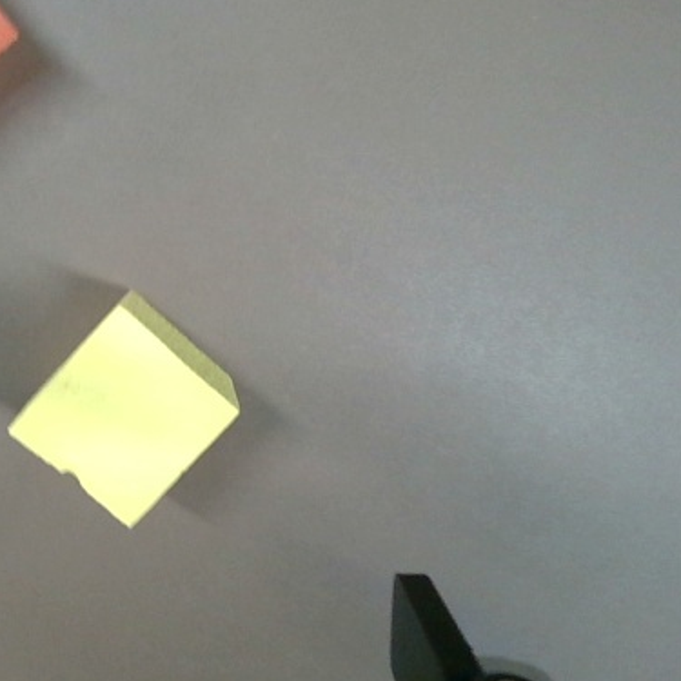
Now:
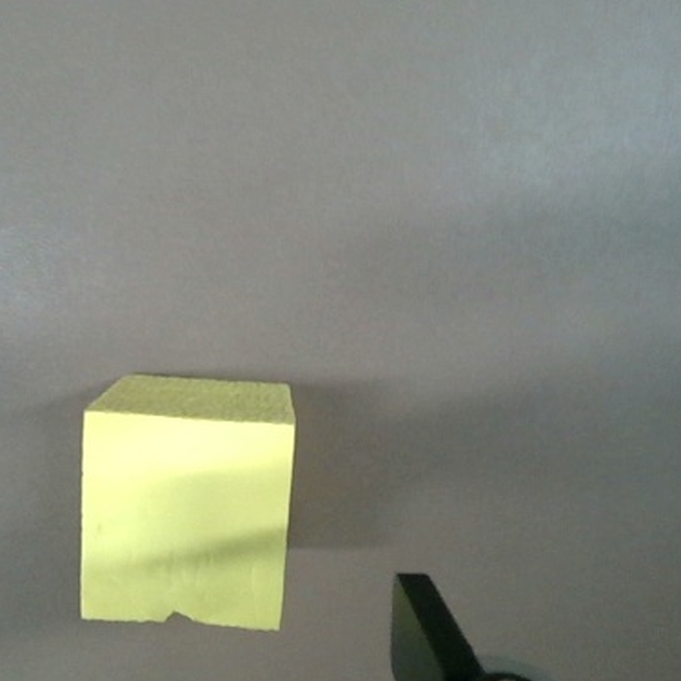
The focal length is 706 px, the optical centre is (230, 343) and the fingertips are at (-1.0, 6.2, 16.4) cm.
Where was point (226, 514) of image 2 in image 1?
[155, 434]
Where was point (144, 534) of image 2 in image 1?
[93, 409]
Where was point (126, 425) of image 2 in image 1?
[137, 332]
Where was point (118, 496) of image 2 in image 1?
[97, 373]
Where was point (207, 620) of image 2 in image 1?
[89, 490]
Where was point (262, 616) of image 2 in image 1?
[124, 511]
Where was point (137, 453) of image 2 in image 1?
[131, 354]
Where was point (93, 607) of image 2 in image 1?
[21, 429]
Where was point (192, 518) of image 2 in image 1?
[132, 421]
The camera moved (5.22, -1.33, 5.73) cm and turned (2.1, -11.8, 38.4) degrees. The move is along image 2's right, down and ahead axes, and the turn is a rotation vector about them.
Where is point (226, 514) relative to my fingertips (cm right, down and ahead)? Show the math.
Same point in image 1: (155, 434)
Lens distortion: small
Without the rotation = (155, 434) rotated by (-2.1, 11.8, -38.4) degrees = (373, 439)
Shift in x = 373 − 226 = 147 px
Pixels from centre = 373 − 230 = 143 px
Depth = (focal length × move right − pixels from centre × move ahead) ÷ shift = (706 × 5.22 − 143 × 5.73) ÷ 147 = (3685.32 − 819.39) ÷ 147 = 2865.93 ÷ 147 = 19.5 cm
Right of the camera = (x − centre x) × depth ÷ focal length = (226 − 230) × 19.5 ÷ 706 = -0.1 cm
Down from the camera = (y − centre y) × depth ÷ focal length = (514 − 343) × 19.5 ÷ 706 = 4.7 cm
From the fingertips = (right, down, depth) − fingertips = (-0.1, 4.7, 19.5) − (-1.0, 6.2, 16.4) = (0.9, -1.5, 3.1) cm
Is that point where the fingertips would close? no
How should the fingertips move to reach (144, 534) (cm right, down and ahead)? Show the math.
Same point in image 1: (93, 409)
Lens distortion: small
Without the rotation = (93, 409) rotated by (-2.1, 11.8, -38.4) degrees = (308, 456)
Shift in x = 308 − 144 = 164 px
Pixels from centre = 308 − 230 = 78 px
Depth = (focal length × move right − pixels from centre × move ahead) ÷ shift = (706 × 5.22 − 78 × 5.73) ÷ 164 = (3685.32 − 446.94) ÷ 164 = 3238.38 ÷ 164 = 19.7 cm
Right of the camera = (x − centre x) × depth ÷ focal length = (144 − 230) × 19.7 ÷ 706 = -2.4 cm
Down from the camera = (y − centre y) × depth ÷ focal length = (534 − 343) × 19.7 ÷ 706 = 5.3 cm
From the fingertips = (right, down, depth) − fingertips = (-2.4, 5.3, 19.7) − (-1.0, 6.2, 16.4) = (-1.4, -0.9, 3.3) cm
Is that point where the fingertips would close? no
